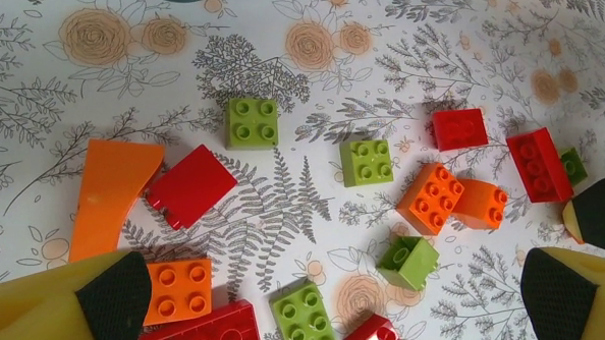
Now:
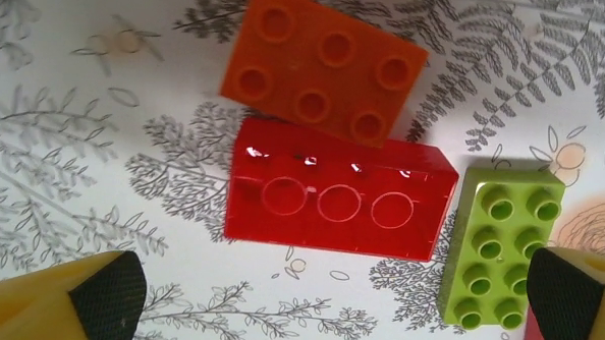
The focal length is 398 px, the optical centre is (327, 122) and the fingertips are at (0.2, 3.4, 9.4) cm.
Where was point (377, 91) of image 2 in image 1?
[194, 286]
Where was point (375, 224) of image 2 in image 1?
out of view
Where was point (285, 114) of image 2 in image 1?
[156, 320]
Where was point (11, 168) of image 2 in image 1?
out of view
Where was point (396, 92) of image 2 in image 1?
[203, 282]
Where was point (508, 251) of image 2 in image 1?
[311, 332]
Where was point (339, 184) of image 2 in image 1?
out of view
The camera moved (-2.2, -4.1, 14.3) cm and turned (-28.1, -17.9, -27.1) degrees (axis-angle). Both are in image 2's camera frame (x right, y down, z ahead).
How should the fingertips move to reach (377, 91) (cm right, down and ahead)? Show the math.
Same point in image 1: (194, 286)
Lens distortion: too large to triangulate
Depth ≈ 10.5 cm
Right of the camera = (x - centre x) · depth / focal length = (377 - 327) · 10.5 / 398 = 1.3 cm
Down from the camera = (y - centre y) · depth / focal length = (91 - 122) · 10.5 / 398 = -0.8 cm
From the fingertips = (right, down, depth) - fingertips = (1.3, -0.8, 10.5) - (0.2, 3.4, 9.4) = (1.1, -4.2, 1.1) cm
Between the fingers? no
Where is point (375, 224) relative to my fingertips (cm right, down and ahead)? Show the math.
Same point in image 1: out of view, so can't triangulate
Depth ≈ 11.9 cm
Right of the camera = (x - centre x) · depth / focal length = (375 - 327) · 11.9 / 398 = 1.4 cm
Down from the camera = (y - centre y) · depth / focal length = (224 - 122) · 11.9 / 398 = 3.0 cm
From the fingertips = (right, down, depth) - fingertips = (1.4, 3.0, 11.9) - (0.2, 3.4, 9.4) = (1.2, -0.4, 2.5) cm
Between the fingers? no
